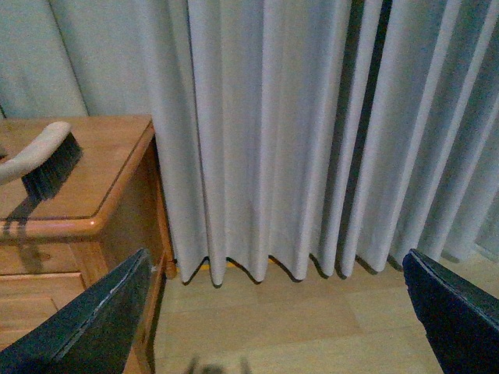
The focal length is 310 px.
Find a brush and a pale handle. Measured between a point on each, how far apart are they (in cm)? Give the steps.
Brush: at (44, 165), depth ~ 42.1 cm
Pale handle: at (47, 142), depth ~ 42.4 cm
Difference in the image plane ~ 3.3 cm
Depth difference = 42.4 - 42.1 = 0.3 cm
Total distance = sqrt(difference in the image plane**2 + depth difference**2) = sqrt(3.3**2 + 0.3**2) = 3.3 cm
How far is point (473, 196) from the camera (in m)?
0.86
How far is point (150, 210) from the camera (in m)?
0.72
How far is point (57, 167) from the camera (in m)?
0.45
